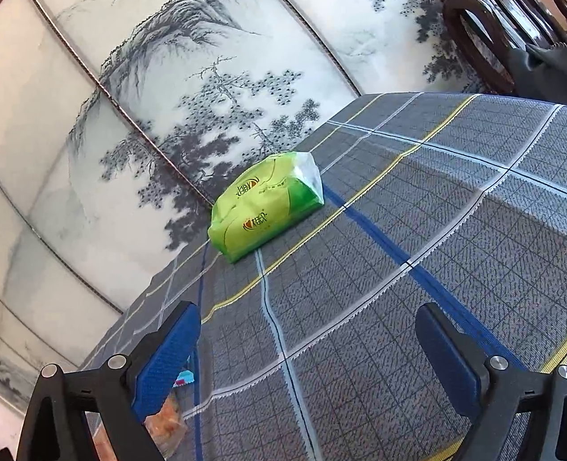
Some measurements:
(1) I want to know how far the surface at (386, 266) is from the camera. Use m. Round it. Answer in JSON.
Solution: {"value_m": 0.17}
(2) I want to know how far the green pack at (268, 203) is from the camera. Use m. Round it. Answer in JSON.
Solution: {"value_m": 0.29}
(3) I want to know how far the surface at (134, 206) is from the camera. Use m. Round it. Answer in JSON.
Solution: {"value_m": 0.65}
(4) I want to know how far the surface at (382, 231) is from the camera. Use m. Round it. Answer in JSON.
Solution: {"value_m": 0.20}
(5) I want to know how far the surface at (271, 328) is from the camera. Use m. Round it. Answer in JSON.
Solution: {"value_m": 0.21}
